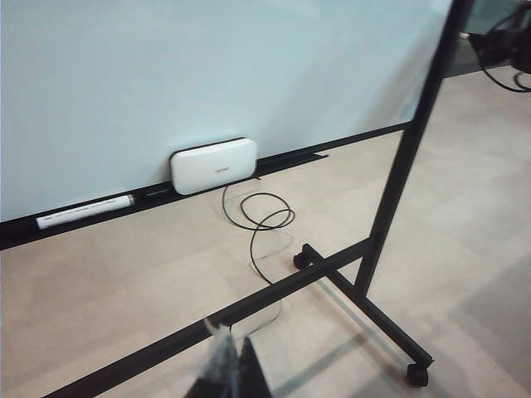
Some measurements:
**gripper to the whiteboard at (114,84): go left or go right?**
Left

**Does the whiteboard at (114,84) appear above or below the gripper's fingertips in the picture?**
Above

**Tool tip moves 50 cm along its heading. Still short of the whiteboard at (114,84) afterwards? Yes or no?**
No

